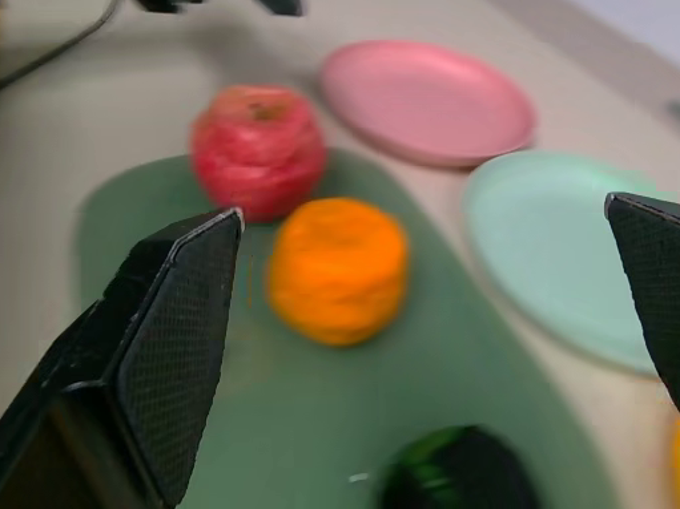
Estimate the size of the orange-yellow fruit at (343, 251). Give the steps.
Actual size ≈ 7.3 cm
Opposite edges: (321, 342), (356, 201)
Apparent size = √((356 − 321)² + (342 − 201)²) = 145 px
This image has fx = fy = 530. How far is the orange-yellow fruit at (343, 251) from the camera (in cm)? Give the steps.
Distance = focal length × actual size ÷ apparent size = 530 × 7.3 ÷ 145 = 26.7 cm
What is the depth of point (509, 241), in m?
0.36
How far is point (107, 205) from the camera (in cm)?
31.5
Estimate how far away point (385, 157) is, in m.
0.41
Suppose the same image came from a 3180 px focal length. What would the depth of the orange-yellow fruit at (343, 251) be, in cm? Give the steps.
Distance = focal length × actual size ÷ apparent size = 3180 × 7.3 ÷ 145 = 160.1 cm
